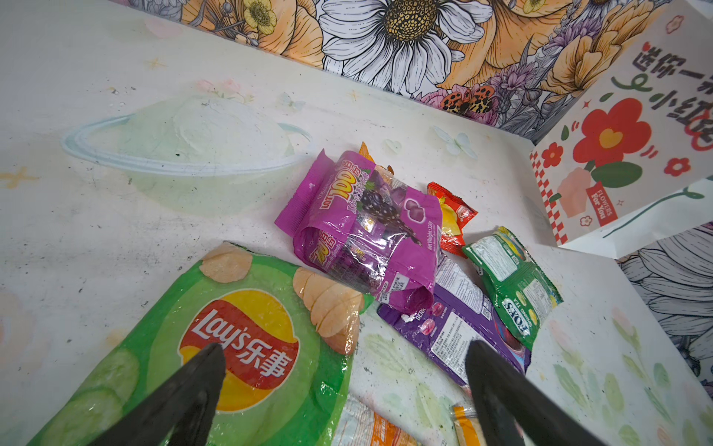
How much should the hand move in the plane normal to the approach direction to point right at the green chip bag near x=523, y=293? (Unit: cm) The alignment correction needed for the green chip bag near x=523, y=293 in the gripper frame is 23.0 cm to the right and 14.5 cm down.
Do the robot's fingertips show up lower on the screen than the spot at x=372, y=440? Nope.
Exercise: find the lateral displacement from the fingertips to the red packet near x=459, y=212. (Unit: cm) For the fingers to line up with the red packet near x=459, y=212, the hand should shift 16.7 cm to the right.
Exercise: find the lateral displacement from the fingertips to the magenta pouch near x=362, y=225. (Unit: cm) For the fingers to line up with the magenta pouch near x=362, y=225, the hand should shift 1.3 cm to the right.
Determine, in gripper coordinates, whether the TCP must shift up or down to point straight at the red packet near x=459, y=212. In the end effector's frame, the vertical direction toward the red packet near x=459, y=212 is down.
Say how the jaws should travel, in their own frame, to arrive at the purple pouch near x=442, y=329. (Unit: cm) The hand-frame displacement from the fingertips to the purple pouch near x=442, y=329 is 9.9 cm to the right, 13.3 cm down and 12.5 cm forward.
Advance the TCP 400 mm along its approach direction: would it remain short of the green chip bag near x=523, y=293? nope
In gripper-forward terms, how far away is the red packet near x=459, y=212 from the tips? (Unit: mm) Only counting the approach direction, the red packet near x=459, y=212 is forward of the fingertip plane by 276 mm.
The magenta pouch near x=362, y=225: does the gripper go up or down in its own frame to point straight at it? In the gripper frame, pointing straight at the magenta pouch near x=362, y=225 requires the gripper to move down.
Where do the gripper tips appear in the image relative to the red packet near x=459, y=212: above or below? In the image, the gripper tips are below the red packet near x=459, y=212.
